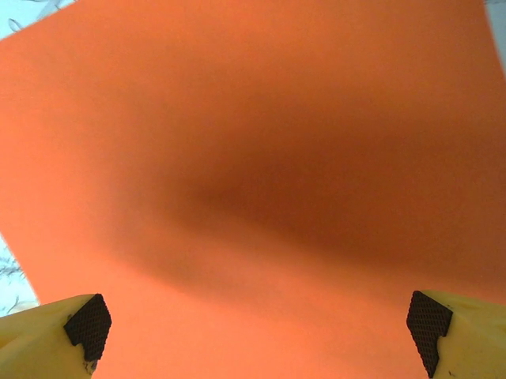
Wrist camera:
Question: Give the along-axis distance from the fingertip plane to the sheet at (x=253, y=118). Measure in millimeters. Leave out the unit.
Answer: 41

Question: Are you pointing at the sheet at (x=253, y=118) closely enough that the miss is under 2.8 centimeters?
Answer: No

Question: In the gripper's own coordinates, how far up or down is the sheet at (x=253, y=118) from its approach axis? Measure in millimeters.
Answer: up by 48

